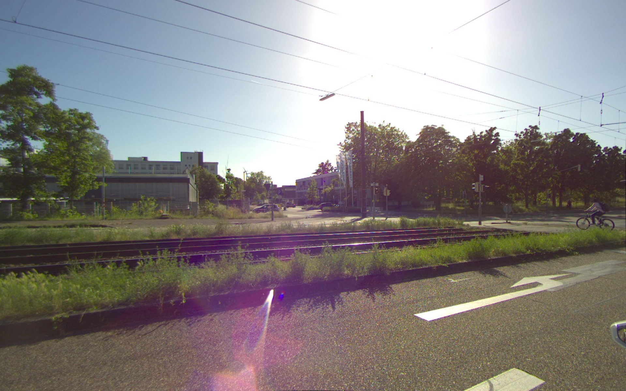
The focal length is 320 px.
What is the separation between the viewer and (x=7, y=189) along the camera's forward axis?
20.4 meters

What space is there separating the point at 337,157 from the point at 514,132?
30.2 meters

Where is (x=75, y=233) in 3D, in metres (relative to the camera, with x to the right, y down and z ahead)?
(-7.74, 1.09, 10.34)

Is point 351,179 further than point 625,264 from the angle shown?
Yes

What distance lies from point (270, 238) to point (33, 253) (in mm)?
6821

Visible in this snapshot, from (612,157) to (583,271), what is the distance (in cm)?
8798

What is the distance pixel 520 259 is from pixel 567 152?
62.9 metres

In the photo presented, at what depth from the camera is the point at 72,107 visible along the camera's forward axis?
2295 cm

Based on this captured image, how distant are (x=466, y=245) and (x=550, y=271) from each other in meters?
1.69

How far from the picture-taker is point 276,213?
33410mm

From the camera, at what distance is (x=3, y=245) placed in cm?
893

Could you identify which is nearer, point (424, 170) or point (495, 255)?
point (495, 255)

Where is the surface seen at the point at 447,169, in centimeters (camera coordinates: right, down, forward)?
(1838, -384, 4472)

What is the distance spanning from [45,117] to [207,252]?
2240cm

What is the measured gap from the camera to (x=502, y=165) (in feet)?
153

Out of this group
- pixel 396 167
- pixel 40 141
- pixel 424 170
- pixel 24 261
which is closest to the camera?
pixel 24 261

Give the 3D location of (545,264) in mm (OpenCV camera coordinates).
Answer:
(5391, 1507, 7516)

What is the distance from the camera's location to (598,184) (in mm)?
63083

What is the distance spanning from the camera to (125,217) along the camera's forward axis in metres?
21.7

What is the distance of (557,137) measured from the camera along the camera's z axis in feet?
198

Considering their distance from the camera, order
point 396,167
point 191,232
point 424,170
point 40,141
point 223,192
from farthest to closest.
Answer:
point 396,167 > point 424,170 > point 223,192 > point 40,141 > point 191,232

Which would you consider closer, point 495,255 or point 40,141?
point 495,255

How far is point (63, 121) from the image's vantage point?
21.1 meters
